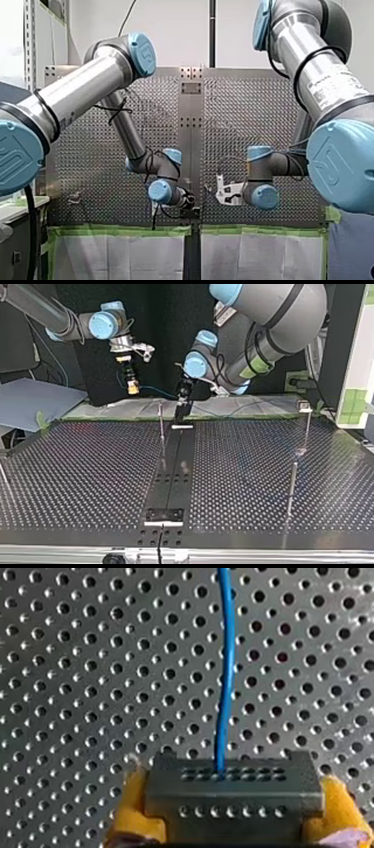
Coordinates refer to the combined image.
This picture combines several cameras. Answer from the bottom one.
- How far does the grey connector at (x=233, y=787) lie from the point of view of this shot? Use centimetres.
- Approximately 12.8 centimetres.
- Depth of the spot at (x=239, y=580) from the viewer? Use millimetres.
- Approximately 347 millimetres.
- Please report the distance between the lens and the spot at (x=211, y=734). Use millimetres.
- Approximately 381 millimetres.
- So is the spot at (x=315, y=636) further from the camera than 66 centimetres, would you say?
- No.
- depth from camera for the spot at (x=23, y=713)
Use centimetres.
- Approximately 40.9 centimetres.
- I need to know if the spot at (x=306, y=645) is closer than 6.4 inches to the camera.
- No.
